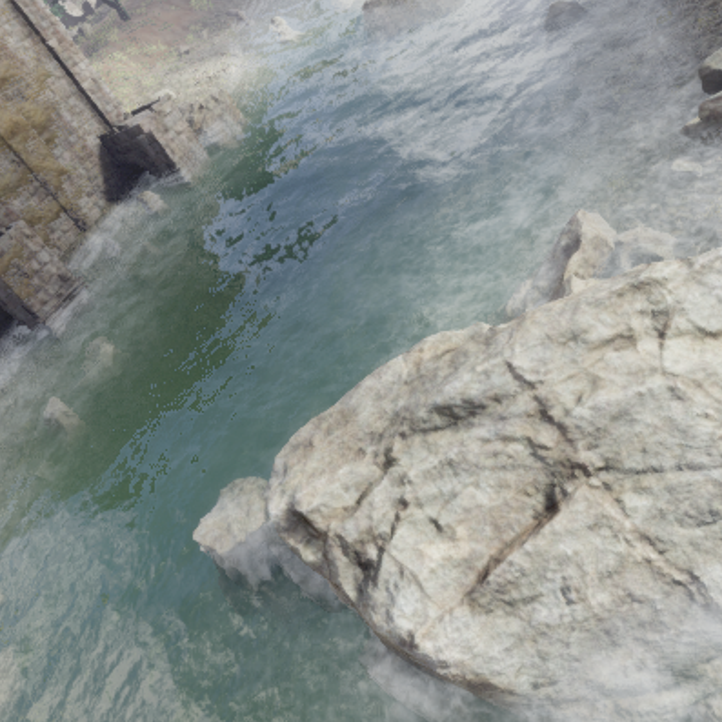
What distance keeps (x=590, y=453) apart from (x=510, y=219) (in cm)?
837

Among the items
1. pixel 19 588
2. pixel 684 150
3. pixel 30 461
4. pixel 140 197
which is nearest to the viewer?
pixel 684 150

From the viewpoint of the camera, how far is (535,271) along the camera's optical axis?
37.5 ft

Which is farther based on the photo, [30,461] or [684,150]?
[30,461]

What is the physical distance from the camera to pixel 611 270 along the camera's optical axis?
1068cm

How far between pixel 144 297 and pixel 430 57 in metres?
14.7

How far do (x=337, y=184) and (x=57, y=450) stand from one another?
12.5 m

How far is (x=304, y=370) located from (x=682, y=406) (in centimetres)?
903

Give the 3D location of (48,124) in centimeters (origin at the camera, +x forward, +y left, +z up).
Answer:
(2273, 1363, 1030)

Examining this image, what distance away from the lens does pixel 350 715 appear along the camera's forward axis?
30.3 feet

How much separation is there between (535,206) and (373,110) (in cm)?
1094

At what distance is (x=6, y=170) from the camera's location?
2127cm

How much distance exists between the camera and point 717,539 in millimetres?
7070

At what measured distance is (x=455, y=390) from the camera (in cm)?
757

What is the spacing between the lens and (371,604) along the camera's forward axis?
24.7 feet

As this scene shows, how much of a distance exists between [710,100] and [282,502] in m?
10.3

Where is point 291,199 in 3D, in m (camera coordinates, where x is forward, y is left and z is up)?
(20.75, 2.59, 6.02)

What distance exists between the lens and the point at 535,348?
7.51m

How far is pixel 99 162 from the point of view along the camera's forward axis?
24.9m

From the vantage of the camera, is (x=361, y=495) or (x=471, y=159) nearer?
(x=361, y=495)

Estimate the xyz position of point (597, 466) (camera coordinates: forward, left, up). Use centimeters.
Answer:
(725, -261, -113)

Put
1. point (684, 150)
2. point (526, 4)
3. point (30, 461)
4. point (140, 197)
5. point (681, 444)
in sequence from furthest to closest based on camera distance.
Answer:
point (140, 197), point (526, 4), point (30, 461), point (684, 150), point (681, 444)

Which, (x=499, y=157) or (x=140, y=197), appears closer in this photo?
(x=499, y=157)
